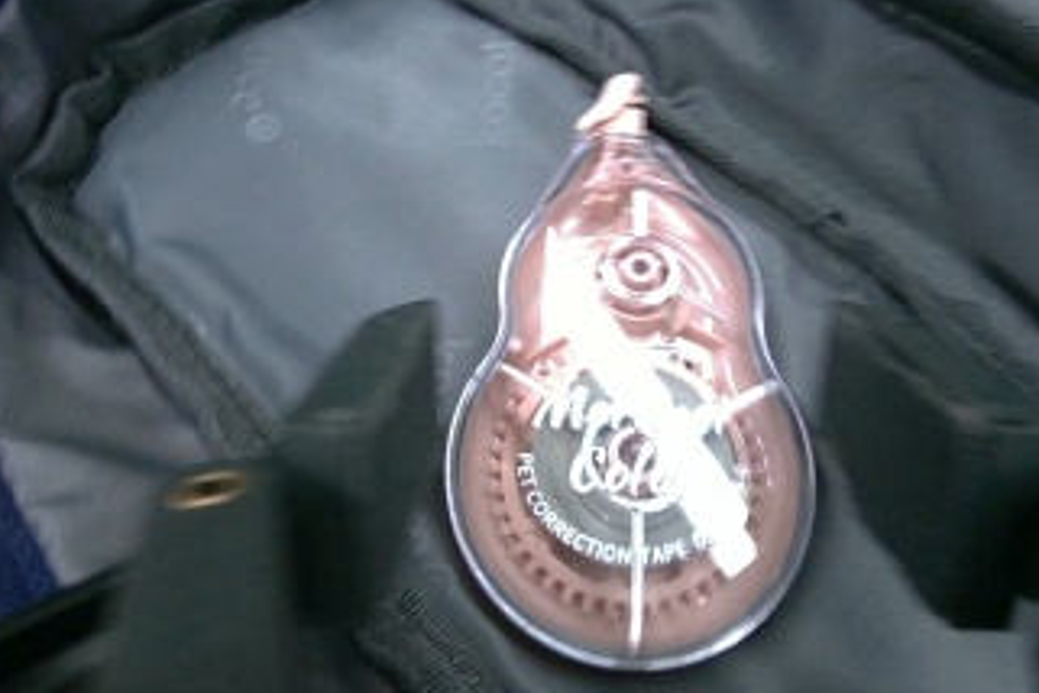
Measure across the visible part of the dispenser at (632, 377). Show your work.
Actual size ≈ 4.2 cm
Endpoints: (452, 433), (764, 337)
Size in pixels = √((764 - 452)² + (433 - 337)²) = 326 px
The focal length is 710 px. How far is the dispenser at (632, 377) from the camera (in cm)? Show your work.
Depth = focal length · actual size / size in pixels = 710 · 4.2 / 326 = 9.1 cm
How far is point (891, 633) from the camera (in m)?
0.099
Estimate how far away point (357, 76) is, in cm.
14.1
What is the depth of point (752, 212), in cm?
12.6
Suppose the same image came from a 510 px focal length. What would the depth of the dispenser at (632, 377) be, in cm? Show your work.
Depth = focal length · actual size / size in pixels = 510 · 4.2 / 326 = 6.6 cm
